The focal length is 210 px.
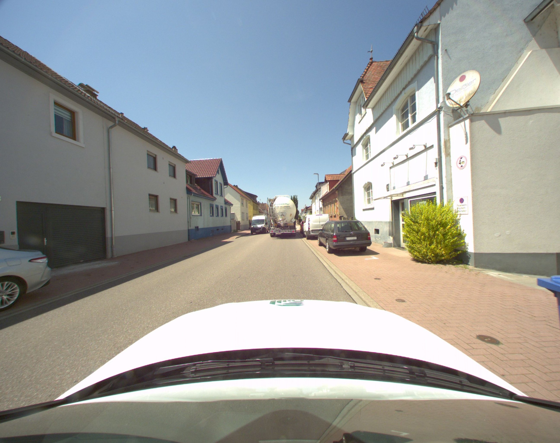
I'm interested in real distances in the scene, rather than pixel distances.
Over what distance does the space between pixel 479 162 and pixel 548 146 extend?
5.53 ft

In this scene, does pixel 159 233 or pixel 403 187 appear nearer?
pixel 403 187

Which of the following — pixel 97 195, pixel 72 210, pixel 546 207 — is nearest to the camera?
pixel 546 207

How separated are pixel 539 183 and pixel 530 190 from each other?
282mm

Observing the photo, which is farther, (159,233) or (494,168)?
(159,233)

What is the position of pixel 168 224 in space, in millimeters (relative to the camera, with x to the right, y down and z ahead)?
(-8434, 319, 15370)

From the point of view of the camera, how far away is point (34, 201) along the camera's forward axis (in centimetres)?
714

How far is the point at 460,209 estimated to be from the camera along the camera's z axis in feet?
20.7

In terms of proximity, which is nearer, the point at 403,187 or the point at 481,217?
the point at 481,217

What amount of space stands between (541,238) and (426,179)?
3275 mm

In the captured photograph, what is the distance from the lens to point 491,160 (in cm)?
588

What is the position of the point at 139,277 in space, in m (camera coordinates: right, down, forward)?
(-4.45, 1.73, 6.47)

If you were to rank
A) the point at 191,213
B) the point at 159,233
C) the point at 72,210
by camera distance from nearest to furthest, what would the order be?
the point at 72,210 < the point at 159,233 < the point at 191,213

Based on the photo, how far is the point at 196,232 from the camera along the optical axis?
20.1m

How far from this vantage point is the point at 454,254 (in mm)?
6345

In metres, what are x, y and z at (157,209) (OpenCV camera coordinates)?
(-8.57, -0.72, 14.16)

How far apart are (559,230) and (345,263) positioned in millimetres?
5702

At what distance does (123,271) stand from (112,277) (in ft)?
2.42

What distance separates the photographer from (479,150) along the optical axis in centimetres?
591

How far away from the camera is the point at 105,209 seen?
32.9 feet

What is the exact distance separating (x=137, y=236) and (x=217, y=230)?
47.7 ft

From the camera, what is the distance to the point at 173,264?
8463 millimetres

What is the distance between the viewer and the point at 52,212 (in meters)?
7.76
